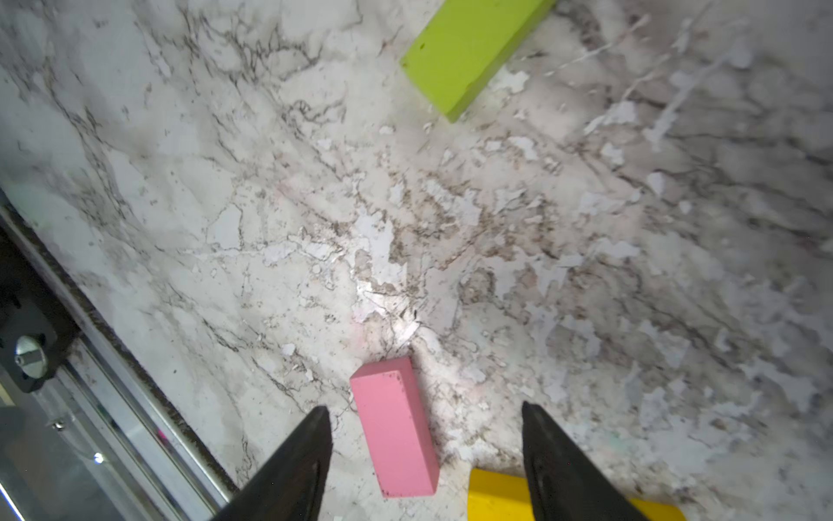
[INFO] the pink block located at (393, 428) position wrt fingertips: left 1.3 cm, down 4.5 cm and forward 3.0 cm
